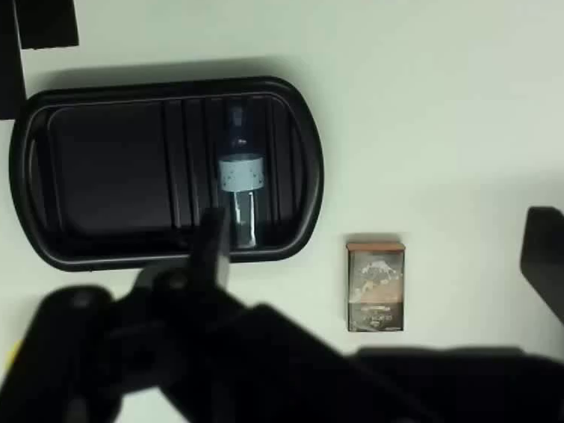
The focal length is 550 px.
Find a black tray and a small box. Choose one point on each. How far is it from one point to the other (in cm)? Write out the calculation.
Black tray: at (113, 147), depth ≈ 47.2 cm
Small box: at (376, 257), depth ≈ 47.0 cm
Offset across the image ≈ 24.4 cm
Depth offset = 47.2 − 47.0 = 0.2 cm
Distance = √(offset across the image² + depth offset²) = √(24.4² + 0.2²) = 24.4 cm
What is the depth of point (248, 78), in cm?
44.3
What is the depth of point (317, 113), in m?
0.463
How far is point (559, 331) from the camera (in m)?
0.491
